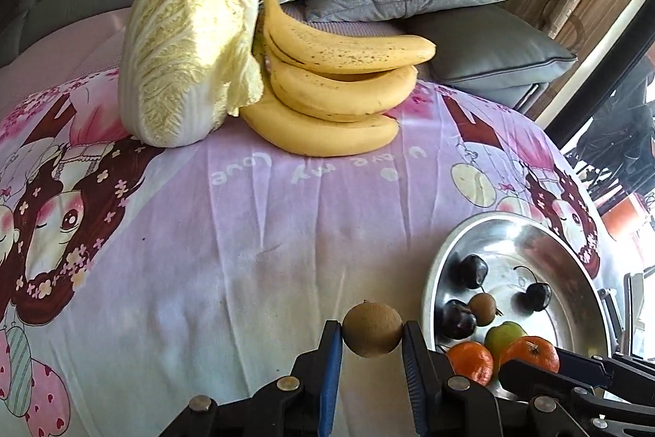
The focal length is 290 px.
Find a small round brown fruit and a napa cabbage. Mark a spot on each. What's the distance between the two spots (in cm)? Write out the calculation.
Small round brown fruit: at (373, 328), depth ≈ 11.2 cm
Napa cabbage: at (185, 58), depth ≈ 12.2 cm
Difference in the image plane ≈ 19.2 cm
Depth difference = 12.2 - 11.2 = 1.0 cm
Distance = √(difference in the image plane² + depth difference²) = √(19.2² + 1.0²) = 19.2 cm
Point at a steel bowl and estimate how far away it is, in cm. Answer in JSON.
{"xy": [487, 217], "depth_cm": 23.4}
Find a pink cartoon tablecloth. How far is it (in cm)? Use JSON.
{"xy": [205, 261], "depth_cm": 17.2}
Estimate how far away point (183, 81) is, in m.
0.14
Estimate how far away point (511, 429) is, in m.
0.06
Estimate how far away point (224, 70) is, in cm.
15.1
